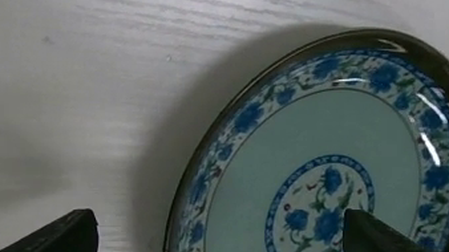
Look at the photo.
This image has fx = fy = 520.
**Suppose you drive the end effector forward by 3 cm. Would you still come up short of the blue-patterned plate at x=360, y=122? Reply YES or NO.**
YES.

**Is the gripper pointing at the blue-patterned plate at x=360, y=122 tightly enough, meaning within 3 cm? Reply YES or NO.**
NO.

